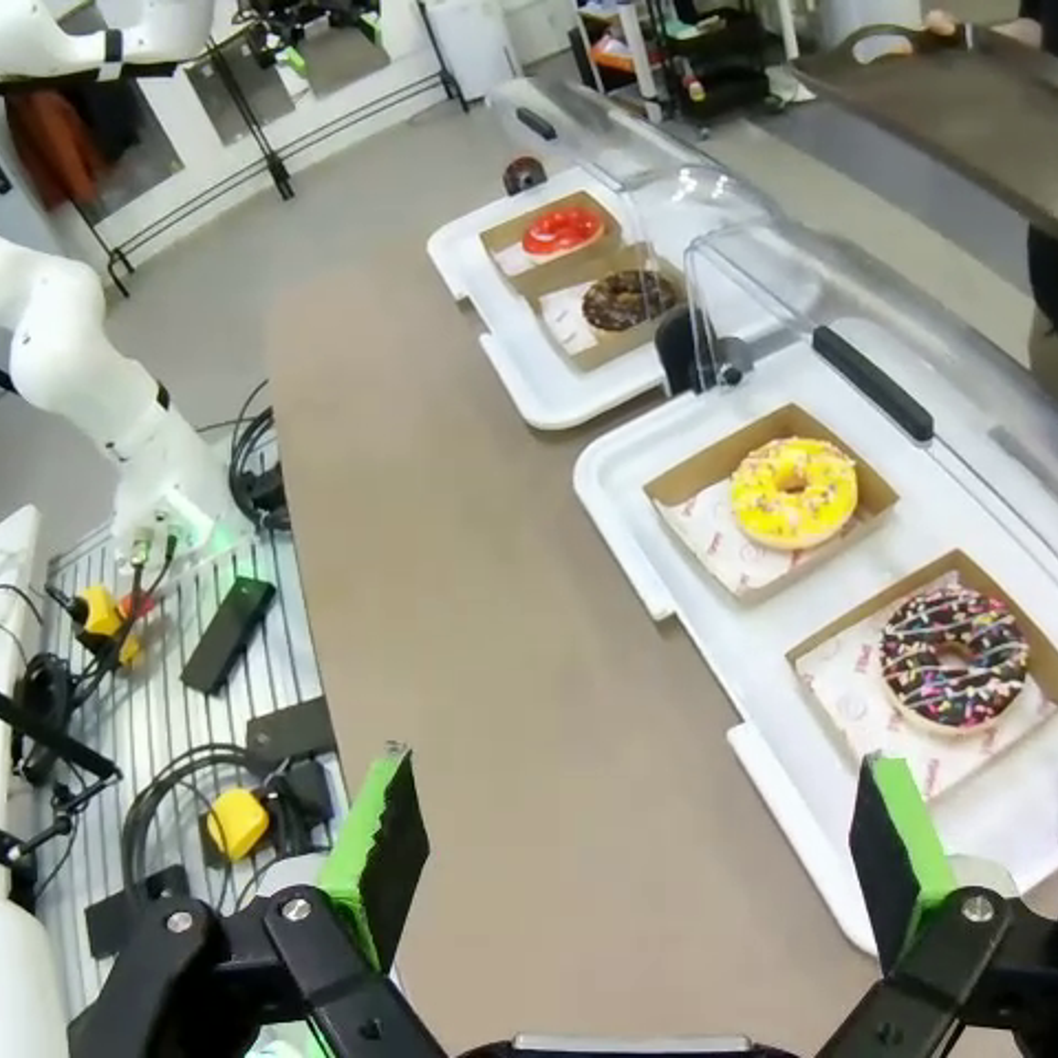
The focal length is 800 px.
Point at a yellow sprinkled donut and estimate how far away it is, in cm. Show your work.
Position in the image: (794, 490)
Endpoints: (732, 494), (856, 494)
Size in the image = 856 - 732 = 124 px
Physical size ≈ 8.9 cm
Depth = focal length × physical size / size in the image = 800 × 8.9 / 124 = 57.4 cm
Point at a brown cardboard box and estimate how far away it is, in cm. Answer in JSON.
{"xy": [754, 571], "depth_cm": 55.9}
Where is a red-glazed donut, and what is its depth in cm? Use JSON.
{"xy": [563, 230], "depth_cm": 85.4}
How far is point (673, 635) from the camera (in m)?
0.55
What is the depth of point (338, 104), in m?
3.75
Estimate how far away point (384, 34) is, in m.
3.60
